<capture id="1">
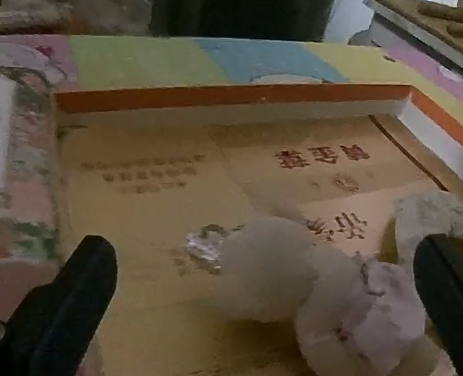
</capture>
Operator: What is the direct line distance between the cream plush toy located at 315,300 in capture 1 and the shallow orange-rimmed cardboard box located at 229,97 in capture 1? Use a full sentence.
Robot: The segment joining the cream plush toy located at 315,300 in capture 1 and the shallow orange-rimmed cardboard box located at 229,97 in capture 1 has a length of 17.3 cm.
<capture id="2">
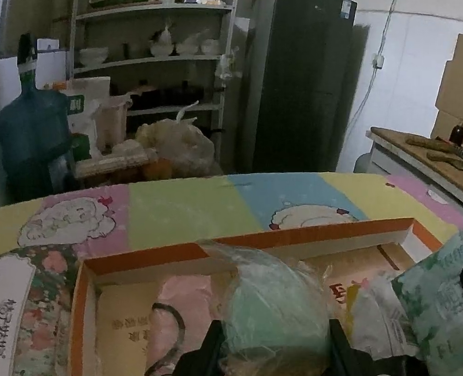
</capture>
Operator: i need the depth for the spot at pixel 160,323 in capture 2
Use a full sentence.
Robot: The range from the camera to the spot at pixel 160,323 in capture 2 is 14.8 cm.
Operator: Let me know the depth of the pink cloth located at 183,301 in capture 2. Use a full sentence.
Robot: From the lens, the pink cloth located at 183,301 in capture 2 is about 16.3 cm away.
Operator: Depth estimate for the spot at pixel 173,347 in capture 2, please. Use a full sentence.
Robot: The distance between the camera and the spot at pixel 173,347 in capture 2 comes out to 13.3 cm.
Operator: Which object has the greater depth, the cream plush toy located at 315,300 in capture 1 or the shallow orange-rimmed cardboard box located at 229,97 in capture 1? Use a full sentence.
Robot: Of the cream plush toy located at 315,300 in capture 1 and the shallow orange-rimmed cardboard box located at 229,97 in capture 1, the one sitting further away is the shallow orange-rimmed cardboard box.
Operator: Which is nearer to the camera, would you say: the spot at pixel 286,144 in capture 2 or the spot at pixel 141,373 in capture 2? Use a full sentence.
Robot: Of the spot at pixel 286,144 in capture 2 and the spot at pixel 141,373 in capture 2, nearest the camera position is the spot at pixel 141,373 in capture 2.
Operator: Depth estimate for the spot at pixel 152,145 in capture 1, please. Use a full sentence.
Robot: The spot at pixel 152,145 in capture 1 appears at a camera distance of 28.2 cm.
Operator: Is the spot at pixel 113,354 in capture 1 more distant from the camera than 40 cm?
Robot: No
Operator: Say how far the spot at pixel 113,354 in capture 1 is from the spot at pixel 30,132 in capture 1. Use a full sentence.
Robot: Between the spot at pixel 113,354 in capture 1 and the spot at pixel 30,132 in capture 1, the distance is 10.3 cm.
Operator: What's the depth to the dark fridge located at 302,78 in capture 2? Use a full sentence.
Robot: The estimated depth of the dark fridge located at 302,78 in capture 2 from the camera is 173.1 cm.
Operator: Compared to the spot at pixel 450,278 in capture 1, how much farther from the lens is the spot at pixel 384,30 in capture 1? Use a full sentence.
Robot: The additional distance from the camera to the spot at pixel 384,30 in capture 1, beyond the spot at pixel 450,278 in capture 1, is 107.1 cm.
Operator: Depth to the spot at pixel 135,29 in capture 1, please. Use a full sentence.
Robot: The photo places the spot at pixel 135,29 in capture 1 at a depth of 101.5 cm.
